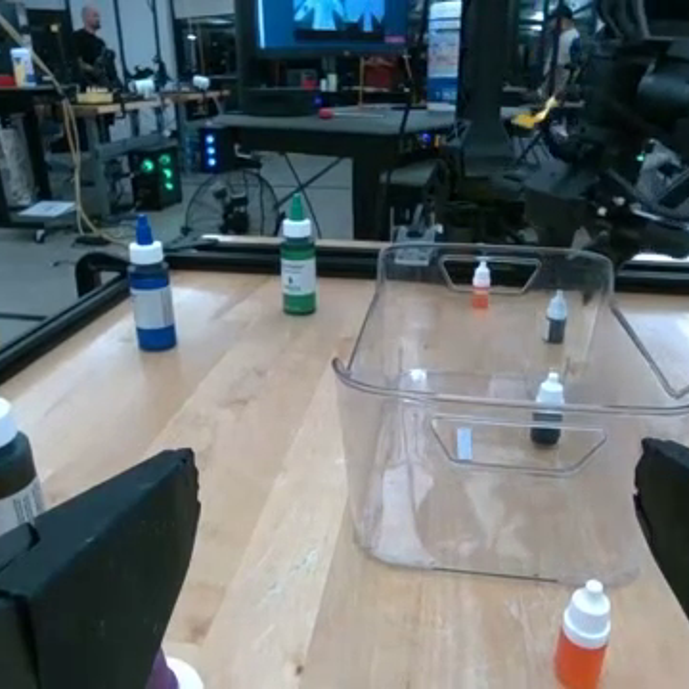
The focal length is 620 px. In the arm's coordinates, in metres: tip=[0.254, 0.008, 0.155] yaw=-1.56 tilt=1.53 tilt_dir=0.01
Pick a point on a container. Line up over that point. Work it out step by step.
Container: at (479, 500)
Where the gripper would land: below the image
Gap right in the image ~ 0.045 m
Gap up in the image ~ 0.136 m
Image right, in the arm's axes = (cos(yaw), sin(yaw)) = (cos(-1.56), sin(-1.56)) = (0.011, -1.000)
Image up, in the arm's axes = (-sin(yaw), cos(yaw)) = (1.000, 0.011)
Move = gap right * image right + gap up * image up = 0.045 * (0.011, -1.000) + 0.136 * (1.000, 0.011) = (0.136, -0.044) m
Target = tip + move = (0.254, 0.008) + (0.136, -0.044) = (0.390, -0.036) m
Distance to move = sqrt(0.136**2 + (-0.044)**2) = 0.143 m
Already lined up (within 0.02 m)? 0.143 >= 0.02, so no
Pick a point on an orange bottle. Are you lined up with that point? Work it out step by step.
Orange bottle: at (586, 615)
Where the gripper would land: below the image
Gap right in the image ~ 0.078 m
Gap up in the image ~ 0.084 m
Image right, in the arm's axes = (cos(yaw), sin(yaw)) = (cos(-1.56), sin(-1.56)) = (0.011, -1.000)
Image up, in the arm's axes = (-sin(yaw), cos(yaw)) = (1.000, 0.011)
Move = gap right * image right + gap up * image up = 0.078 * (0.011, -1.000) + 0.084 * (1.000, 0.011) = (0.085, -0.077) m
Target = tip + move = (0.254, 0.008) + (0.085, -0.077) = (0.339, -0.069) m
Distance to move = sqrt(0.085**2 + (-0.077)**2) = 0.115 m
Lined up (within 0.02 m)? 0.115 >= 0.02, so no
